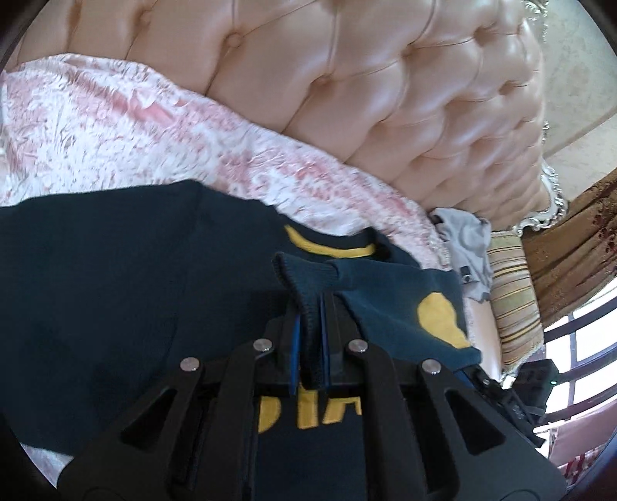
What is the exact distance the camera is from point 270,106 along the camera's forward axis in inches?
11.36

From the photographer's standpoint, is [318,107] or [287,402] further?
[318,107]

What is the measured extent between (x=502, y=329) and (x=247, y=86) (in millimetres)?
958

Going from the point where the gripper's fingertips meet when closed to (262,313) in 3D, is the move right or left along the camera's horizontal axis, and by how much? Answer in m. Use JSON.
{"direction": "left", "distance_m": 0.032}

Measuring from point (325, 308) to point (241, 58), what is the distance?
29.4 cm

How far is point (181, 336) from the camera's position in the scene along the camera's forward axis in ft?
0.351

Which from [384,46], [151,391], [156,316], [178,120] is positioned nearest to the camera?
[151,391]

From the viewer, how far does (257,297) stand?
0.149 meters

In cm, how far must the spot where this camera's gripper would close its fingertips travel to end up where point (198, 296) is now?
6.6

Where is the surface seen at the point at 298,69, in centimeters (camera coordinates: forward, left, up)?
(24.5, 1.7, 22.1)

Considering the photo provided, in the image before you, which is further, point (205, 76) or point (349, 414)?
point (205, 76)

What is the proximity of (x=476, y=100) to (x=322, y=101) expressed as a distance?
283mm

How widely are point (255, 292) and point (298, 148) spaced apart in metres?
0.230

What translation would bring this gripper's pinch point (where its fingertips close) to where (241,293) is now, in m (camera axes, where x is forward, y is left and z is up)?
(0.013, 0.044, 0.003)

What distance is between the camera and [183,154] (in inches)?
6.55

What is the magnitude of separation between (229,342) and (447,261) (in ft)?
1.604

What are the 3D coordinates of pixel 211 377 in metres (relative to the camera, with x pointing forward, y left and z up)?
(0.064, 0.033, -0.044)

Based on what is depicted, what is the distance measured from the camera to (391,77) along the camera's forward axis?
0.262 metres

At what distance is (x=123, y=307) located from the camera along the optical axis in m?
0.090

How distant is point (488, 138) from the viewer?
0.373 m

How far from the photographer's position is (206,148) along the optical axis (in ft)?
0.625

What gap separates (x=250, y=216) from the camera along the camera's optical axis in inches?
7.21

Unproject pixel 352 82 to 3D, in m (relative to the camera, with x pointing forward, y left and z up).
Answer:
(0.270, -0.056, 0.219)

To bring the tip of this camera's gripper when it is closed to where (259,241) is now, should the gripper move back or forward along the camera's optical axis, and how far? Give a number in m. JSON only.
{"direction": "forward", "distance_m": 0.046}

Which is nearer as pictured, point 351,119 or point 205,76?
point 205,76

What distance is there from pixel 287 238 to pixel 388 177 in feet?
1.100

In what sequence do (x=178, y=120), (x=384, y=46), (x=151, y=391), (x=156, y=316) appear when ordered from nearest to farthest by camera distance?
(x=151, y=391), (x=156, y=316), (x=178, y=120), (x=384, y=46)
